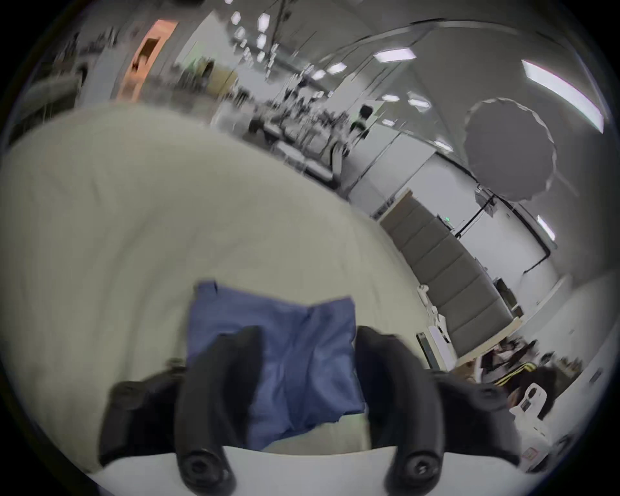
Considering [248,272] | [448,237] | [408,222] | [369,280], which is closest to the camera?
[248,272]

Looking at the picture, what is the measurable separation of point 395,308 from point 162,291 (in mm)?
579

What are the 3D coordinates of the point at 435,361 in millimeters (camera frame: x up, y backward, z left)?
(-384, -454, -427)

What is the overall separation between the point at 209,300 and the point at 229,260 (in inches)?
3.51

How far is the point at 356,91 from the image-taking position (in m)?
4.31

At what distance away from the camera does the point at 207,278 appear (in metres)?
0.22

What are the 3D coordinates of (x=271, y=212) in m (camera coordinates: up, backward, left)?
(0.089, -0.443, 0.096)

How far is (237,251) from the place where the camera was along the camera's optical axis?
0.947 feet

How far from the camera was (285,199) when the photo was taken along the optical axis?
21.83 inches

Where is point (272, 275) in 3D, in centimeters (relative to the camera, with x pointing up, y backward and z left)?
(-4.5, -30.3, 6.3)

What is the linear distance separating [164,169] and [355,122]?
103.35 inches

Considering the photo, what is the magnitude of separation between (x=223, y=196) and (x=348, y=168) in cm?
420.0

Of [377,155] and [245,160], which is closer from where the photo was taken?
[245,160]

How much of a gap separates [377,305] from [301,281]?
0.25m

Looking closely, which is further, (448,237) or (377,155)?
(377,155)

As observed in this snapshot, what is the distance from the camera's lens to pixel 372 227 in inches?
43.50

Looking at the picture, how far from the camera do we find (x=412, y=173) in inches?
98.25

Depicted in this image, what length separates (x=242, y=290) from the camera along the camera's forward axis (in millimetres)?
238

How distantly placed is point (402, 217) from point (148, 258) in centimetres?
141.7

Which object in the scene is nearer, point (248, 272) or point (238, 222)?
point (248, 272)

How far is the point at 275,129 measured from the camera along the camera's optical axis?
312.5cm

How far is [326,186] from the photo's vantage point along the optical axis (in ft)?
8.42

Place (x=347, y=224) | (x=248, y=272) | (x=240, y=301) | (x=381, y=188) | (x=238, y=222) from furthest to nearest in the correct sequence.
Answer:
(x=381, y=188) > (x=347, y=224) > (x=238, y=222) > (x=248, y=272) > (x=240, y=301)
